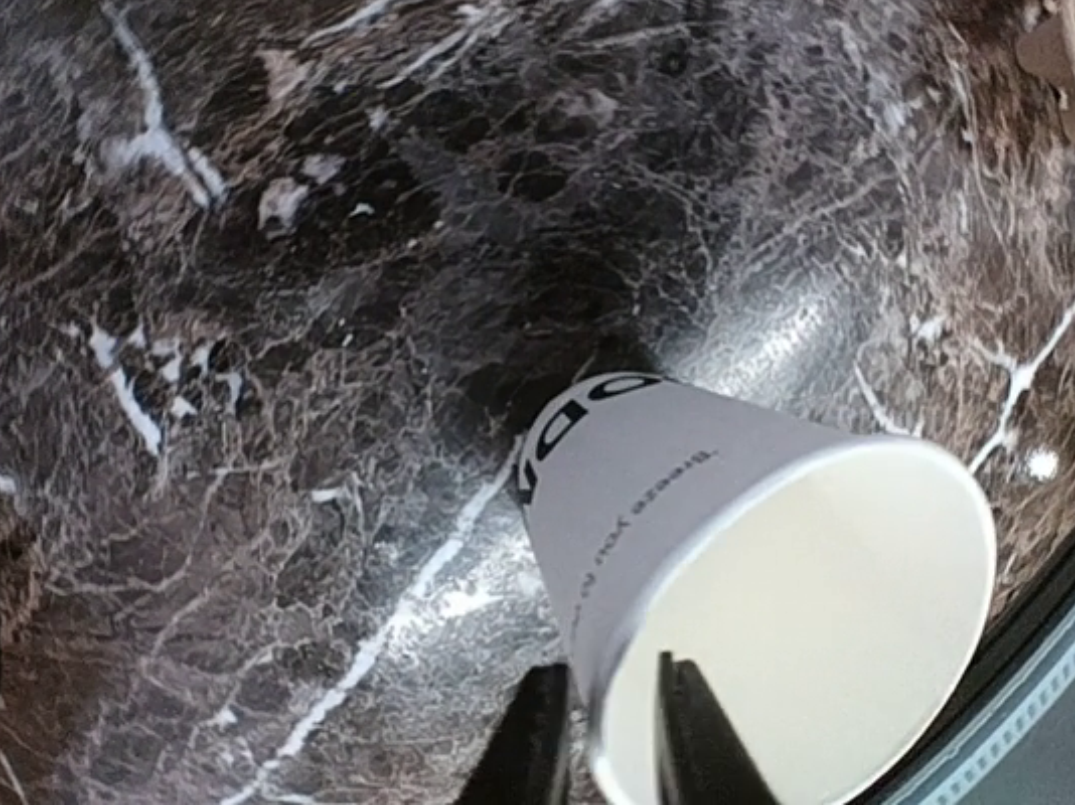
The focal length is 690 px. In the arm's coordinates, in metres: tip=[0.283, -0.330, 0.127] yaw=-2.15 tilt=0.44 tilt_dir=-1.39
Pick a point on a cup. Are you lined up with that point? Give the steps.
Cup: at (804, 558)
Spot straight below the gripper: (607, 680)
Error right in the image ≈ 0.064 m
Error up in the image ≈ -0.011 m (measured in the arm's xy plane; from this camera angle, the point appears above the landing spot)
Image right, in the arm's axes = (cos(yaw), sin(yaw)) = (cos(-2.15), sin(-2.15)) = (-0.547, -0.837)
Image up, in the arm's axes = (-sin(yaw), cos(yaw)) = (0.837, -0.547)
Move = error right * image right + error up * image up = 0.064 * (-0.547, -0.837) + (-0.011) * (0.837, -0.547) = (-0.044, -0.048) m
Target = tip + move = (0.283, -0.330) + (-0.044, -0.048) = (0.239, -0.378) m
Length of the move = sqrt((-0.044)^2 + (-0.048)^2) = 0.065 m
Lined up (within 0.02 m)? 0.065 >= 0.02, so no
